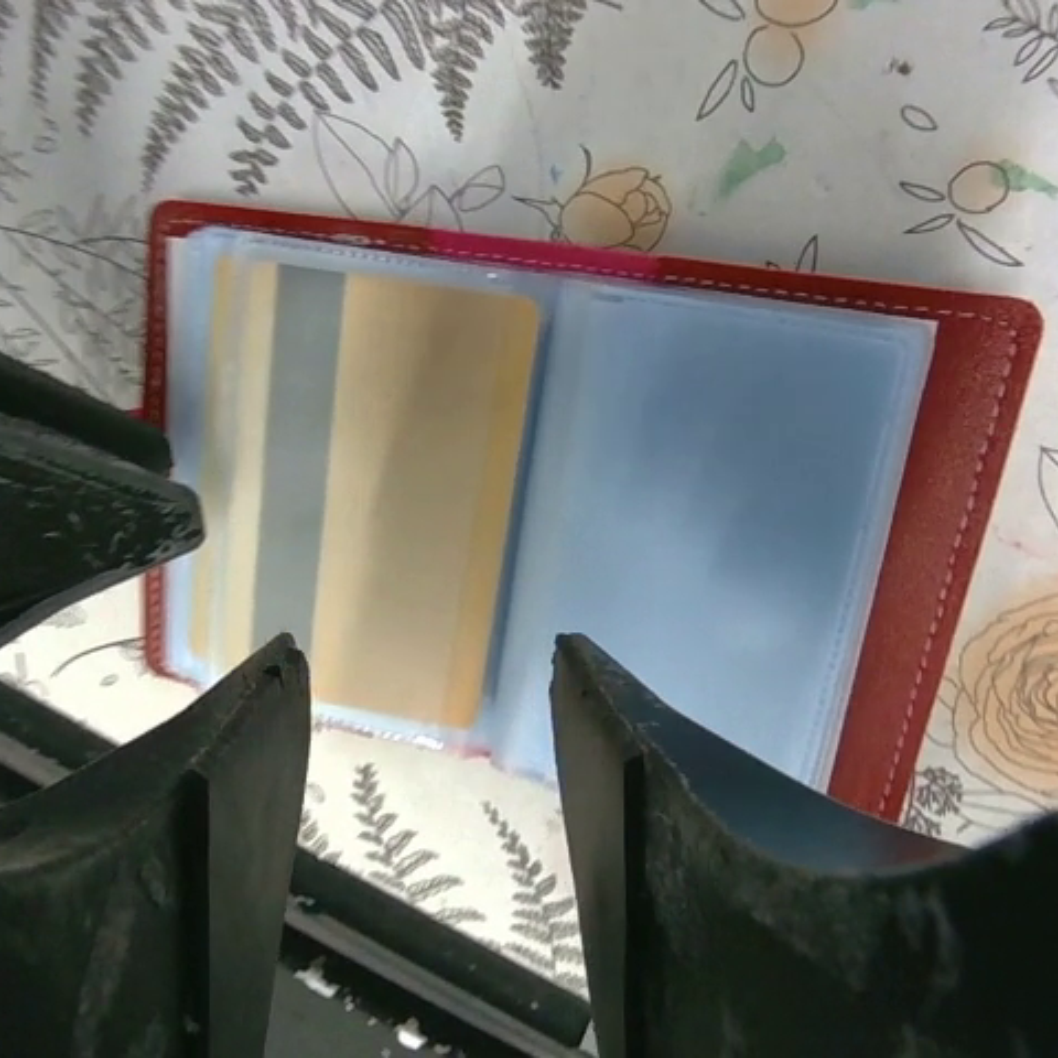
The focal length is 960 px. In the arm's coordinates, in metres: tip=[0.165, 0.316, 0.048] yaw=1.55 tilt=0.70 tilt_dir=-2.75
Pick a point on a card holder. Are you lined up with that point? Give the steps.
Card holder: pixel (512, 457)
Spot straight below the gripper: (492, 591)
Offset right in the image ≈ 0.003 m
Offset up in the image ≈ 0.026 m
Image right, in the arm's axes = (cos(yaw), sin(yaw)) = (cos(1.55), sin(1.55)) = (0.021, 1.000)
Image up, in the arm's axes = (-sin(yaw), cos(yaw)) = (-1.000, 0.021)
Move = offset right × image right + offset up × image up = 0.003 × (0.021, 1.000) + 0.026 × (-1.000, 0.021) = (-0.026, 0.004) m
New position = tip + move = (0.165, 0.316) + (-0.026, 0.004) = (0.139, 0.320) m
Distance to move = √((-0.026)² + 0.004²) = 0.026 m
Lined up (within 0.02 m)? 0.026 ≥ 0.02, so no
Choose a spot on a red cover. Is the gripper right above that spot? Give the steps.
Red cover: pixel (979, 353)
Spot straight below the gripper: (492, 591)
Offset right in the image ≈ 0.079 m
Offset up in the image ≈ 0.046 m
Image right, in the arm's axes = (cos(yaw), sin(yaw)) = (cos(1.55), sin(1.55)) = (0.021, 1.000)
Image up, in the arm's axes = (-sin(yaw), cos(yaw)) = (-1.000, 0.021)
Move = offset right × image right + offset up × image up = 0.079 × (0.021, 1.000) + 0.046 × (-1.000, 0.021) = (-0.044, 0.080) m
New position = tip + move = (0.165, 0.316) + (-0.044, 0.080) = (0.121, 0.396) m
Distance to move = √((-0.044)² + 0.080²) = 0.091 m
Lined up (within 0.02 m)? 0.091 ≥ 0.02, so no
